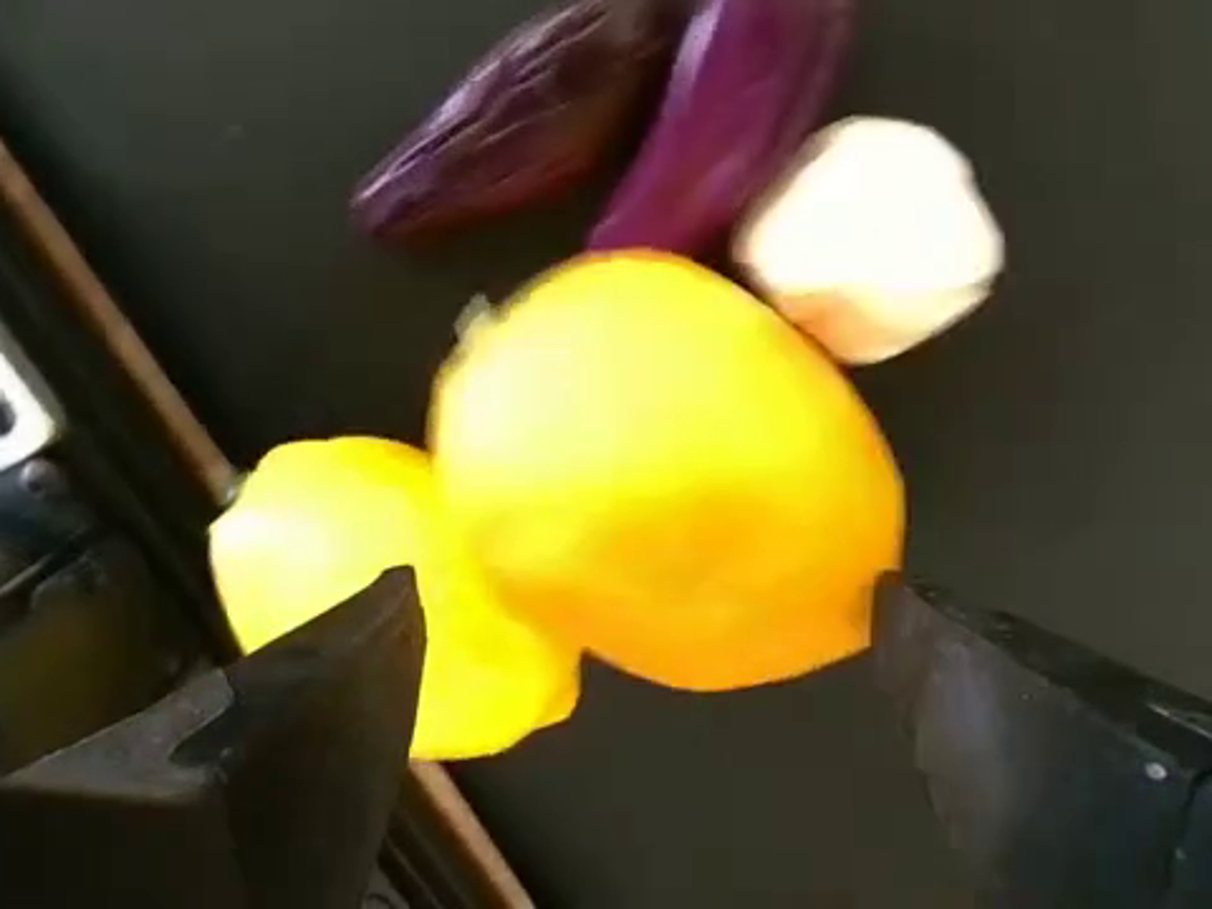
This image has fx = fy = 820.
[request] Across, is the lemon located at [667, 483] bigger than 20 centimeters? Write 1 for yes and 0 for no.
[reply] 0
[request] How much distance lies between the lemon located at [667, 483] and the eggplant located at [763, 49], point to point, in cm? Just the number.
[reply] 5.7
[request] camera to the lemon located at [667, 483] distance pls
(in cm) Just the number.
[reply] 10.0
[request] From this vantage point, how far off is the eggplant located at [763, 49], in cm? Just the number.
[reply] 10.5
